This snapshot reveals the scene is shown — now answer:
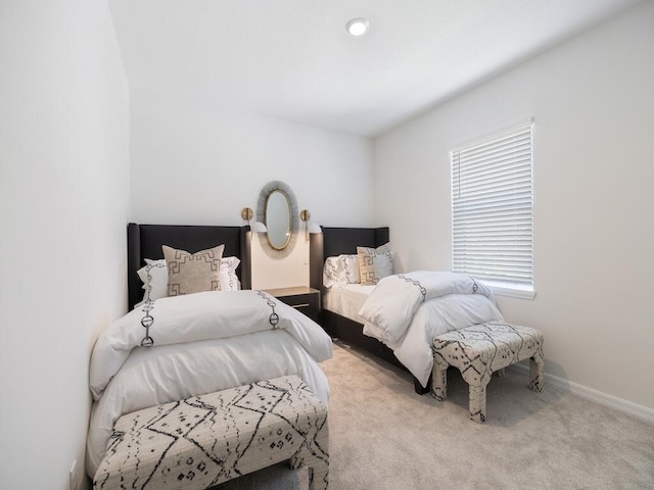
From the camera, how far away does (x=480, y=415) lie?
1.86m

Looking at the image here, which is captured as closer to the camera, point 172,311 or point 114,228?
point 172,311

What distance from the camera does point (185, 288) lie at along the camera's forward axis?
2441 millimetres

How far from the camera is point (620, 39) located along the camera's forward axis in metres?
2.03

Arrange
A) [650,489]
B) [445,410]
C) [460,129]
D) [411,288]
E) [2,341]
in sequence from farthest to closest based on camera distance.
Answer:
[460,129]
[411,288]
[445,410]
[650,489]
[2,341]

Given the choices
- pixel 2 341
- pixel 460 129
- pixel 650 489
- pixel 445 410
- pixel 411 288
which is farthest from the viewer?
pixel 460 129

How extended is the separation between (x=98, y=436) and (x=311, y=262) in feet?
8.84

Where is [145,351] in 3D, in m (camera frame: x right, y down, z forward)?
(-0.84, 0.50, 1.36)

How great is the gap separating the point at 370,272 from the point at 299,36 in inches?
94.9

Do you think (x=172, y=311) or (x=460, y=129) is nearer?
(x=172, y=311)

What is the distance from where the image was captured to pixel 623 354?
204 cm

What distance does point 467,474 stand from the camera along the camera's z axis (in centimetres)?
145

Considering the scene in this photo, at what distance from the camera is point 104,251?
66.1 inches

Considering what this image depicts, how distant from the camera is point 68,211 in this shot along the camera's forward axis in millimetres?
1089

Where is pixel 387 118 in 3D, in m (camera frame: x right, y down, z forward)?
(0.77, -1.59, 3.70)

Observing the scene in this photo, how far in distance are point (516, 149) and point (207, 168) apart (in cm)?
308

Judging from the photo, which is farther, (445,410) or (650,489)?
(445,410)

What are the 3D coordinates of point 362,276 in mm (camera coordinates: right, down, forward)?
(425, 376, 3531)

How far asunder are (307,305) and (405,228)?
1643 mm

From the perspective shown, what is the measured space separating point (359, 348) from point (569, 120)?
9.13 ft

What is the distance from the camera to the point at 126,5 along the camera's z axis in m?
1.87

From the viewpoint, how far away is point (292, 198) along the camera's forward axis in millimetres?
3662

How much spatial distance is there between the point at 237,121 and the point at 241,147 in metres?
0.29
